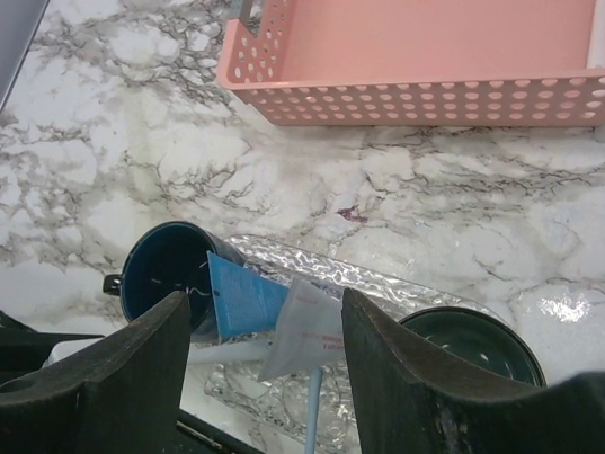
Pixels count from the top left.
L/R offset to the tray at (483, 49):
Right 17 cm.
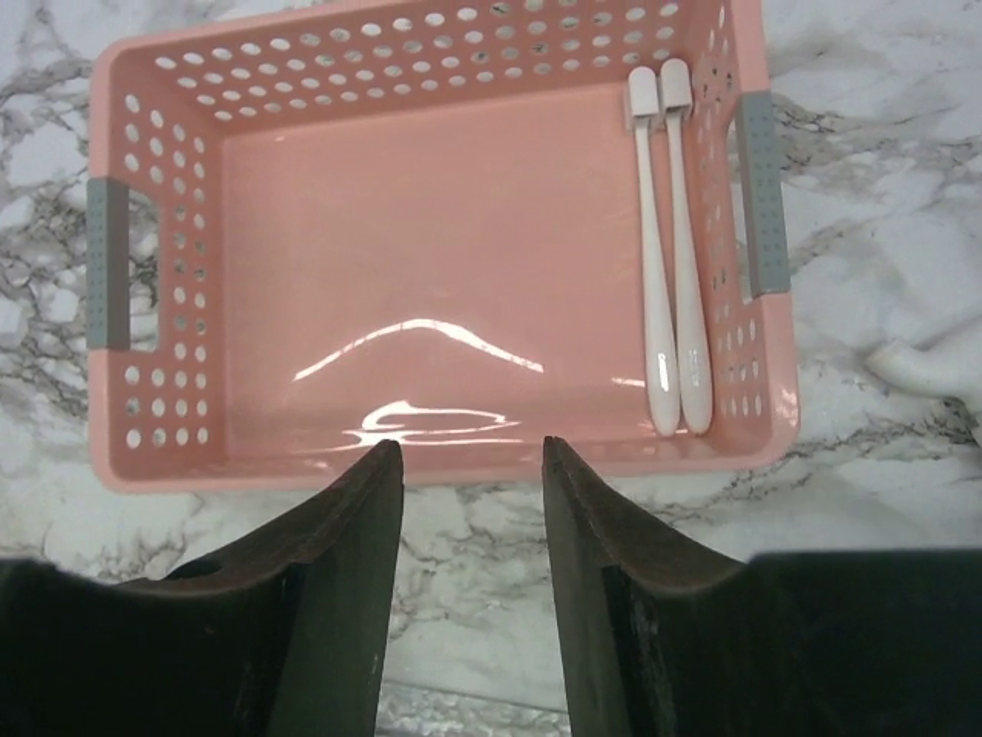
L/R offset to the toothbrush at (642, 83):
Right 8 cm.
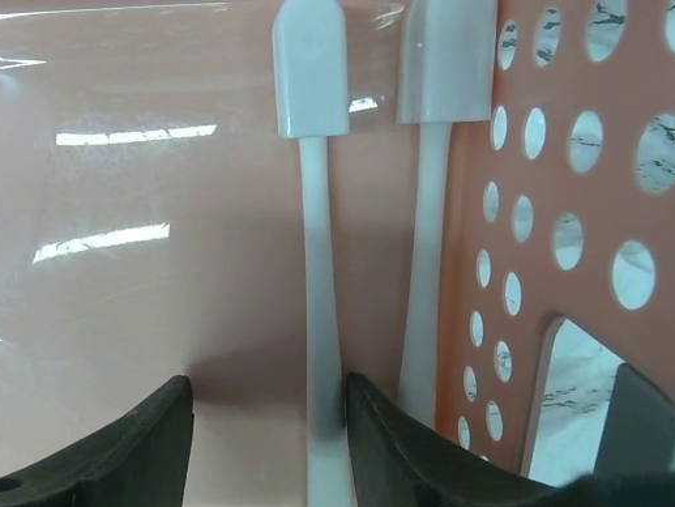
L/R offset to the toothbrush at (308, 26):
Right 1 cm.
